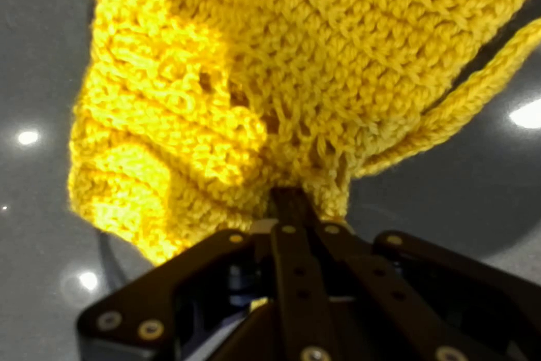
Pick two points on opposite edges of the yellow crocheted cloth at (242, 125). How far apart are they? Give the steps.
True size ~ 17.0 cm
Edges: (73, 125), (461, 125)
Size in pixels = 461 - 73 = 388 px
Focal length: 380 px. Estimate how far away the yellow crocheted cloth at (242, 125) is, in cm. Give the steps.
Distance = focal length * true size / size in pixels = 380 * 17.0 / 388 = 16.6 cm
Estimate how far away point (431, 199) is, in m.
0.178
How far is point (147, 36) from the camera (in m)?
0.163
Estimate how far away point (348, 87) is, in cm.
15.0
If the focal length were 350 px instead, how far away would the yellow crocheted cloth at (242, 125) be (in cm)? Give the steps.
Distance = focal length * true size / size in pixels = 350 * 17.0 / 388 = 15.3 cm
